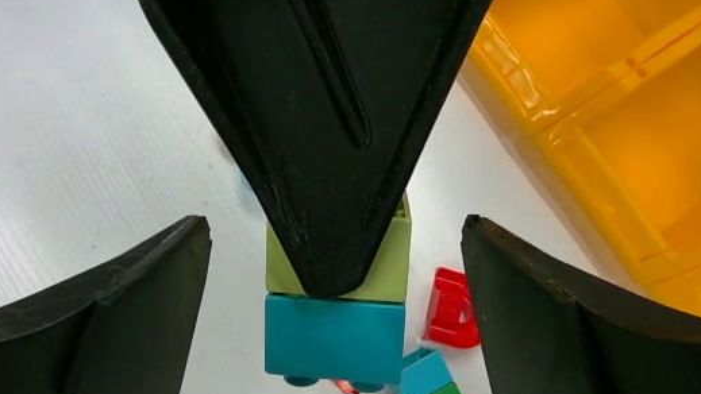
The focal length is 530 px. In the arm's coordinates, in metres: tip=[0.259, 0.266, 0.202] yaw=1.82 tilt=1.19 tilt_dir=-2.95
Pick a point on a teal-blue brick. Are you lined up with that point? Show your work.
Teal-blue brick: pixel (318, 338)
Going straight down, the gripper lands at: (333, 227)
Offset right in the image ≈ -0.005 m
Offset up in the image ≈ -0.030 m
Image right, in the arm's axes = (cos(yaw), sin(yaw)) = (cos(1.82), sin(1.82)) = (-0.247, 0.969)
Image up, in the arm's axes = (-sin(yaw), cos(yaw)) = (-0.969, -0.247)
Move = offset right · image right + offset up · image up = -0.005 · (-0.247, 0.969) + (-0.030) · (-0.969, -0.247) = (0.030, 0.003) m
Goal = tip + move = (0.259, 0.266) + (0.030, 0.003) = (0.289, 0.269) m
Length of the move = √(0.030² + 0.003²) = 0.030 m
Lined up (within 0.02 m)? 0.030 ≥ 0.02, so no
